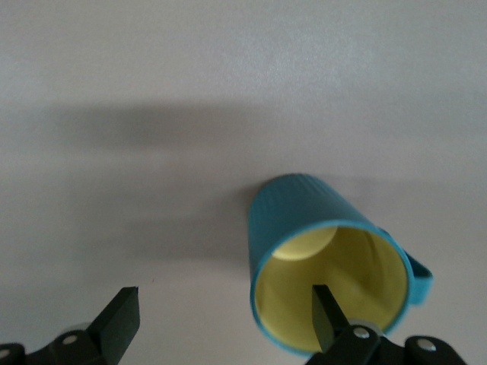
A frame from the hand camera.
Exercise: find the lateral displacement from the fingertips to the cup at pixel column 310, row 239. [inches] right by 2.5 in
Along the approach direction, how far is the cup at pixel column 310, row 239 past the fingertips (inches)? approximately 2.7 in
